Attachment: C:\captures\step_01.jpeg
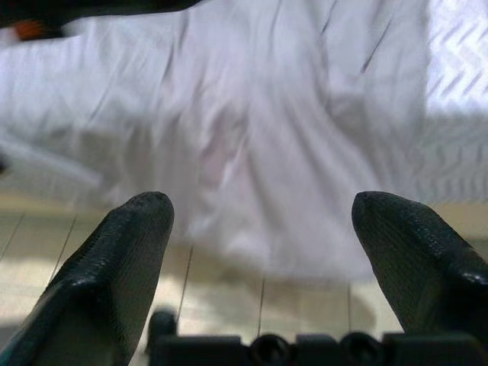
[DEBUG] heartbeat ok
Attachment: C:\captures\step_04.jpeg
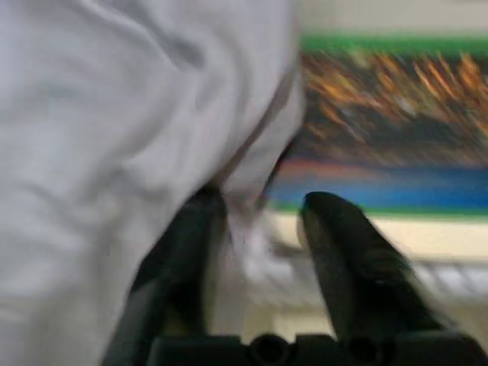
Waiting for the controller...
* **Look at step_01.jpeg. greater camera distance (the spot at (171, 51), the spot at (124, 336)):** The spot at (171, 51)
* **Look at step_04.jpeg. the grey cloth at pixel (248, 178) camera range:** 12 cm
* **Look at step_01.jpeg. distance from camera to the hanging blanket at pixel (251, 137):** 39 cm
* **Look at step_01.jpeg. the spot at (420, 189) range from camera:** 47 cm
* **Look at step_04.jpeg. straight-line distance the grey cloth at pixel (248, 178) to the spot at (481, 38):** 13 cm
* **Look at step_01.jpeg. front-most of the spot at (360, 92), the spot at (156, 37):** The spot at (360, 92)
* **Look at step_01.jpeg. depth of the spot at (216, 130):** 38 cm
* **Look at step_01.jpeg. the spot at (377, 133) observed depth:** 38 cm
